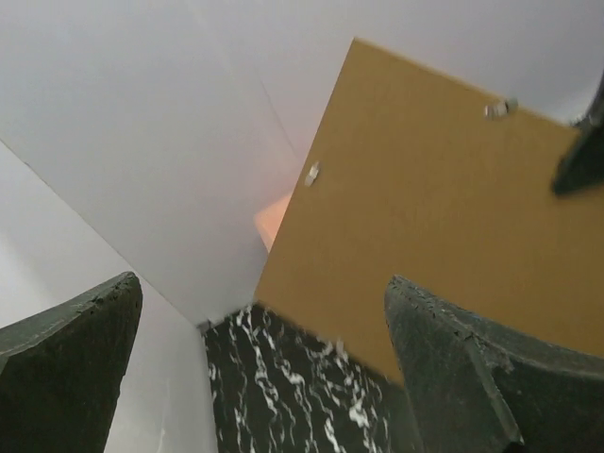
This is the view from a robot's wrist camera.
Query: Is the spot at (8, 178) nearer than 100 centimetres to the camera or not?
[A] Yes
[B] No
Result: A
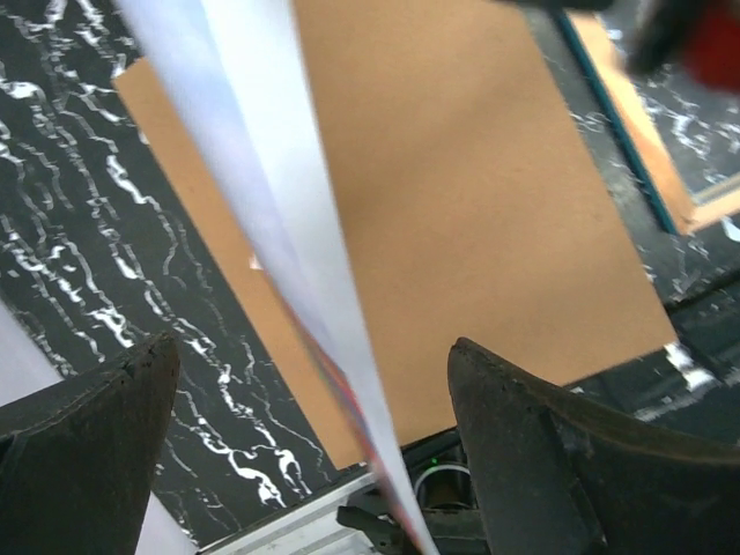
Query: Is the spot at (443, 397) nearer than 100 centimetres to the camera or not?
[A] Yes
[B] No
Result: A
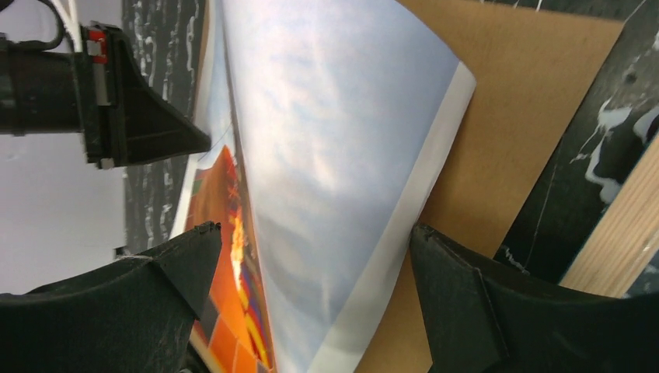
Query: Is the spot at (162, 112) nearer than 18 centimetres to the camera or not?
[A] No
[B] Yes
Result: A
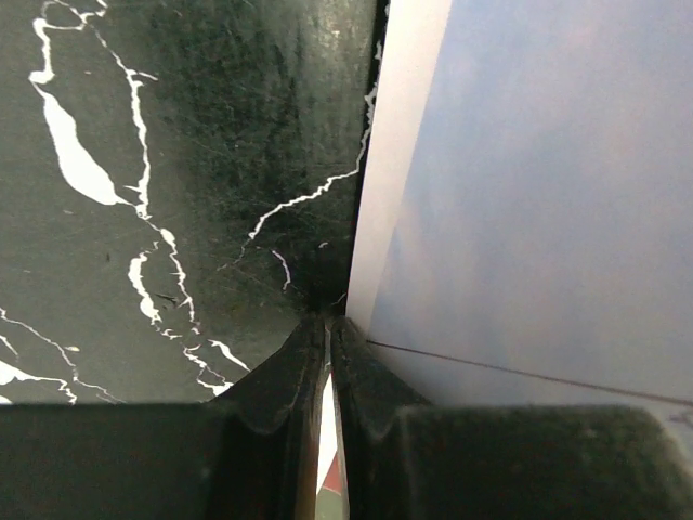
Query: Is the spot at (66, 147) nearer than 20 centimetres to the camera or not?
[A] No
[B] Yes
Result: B
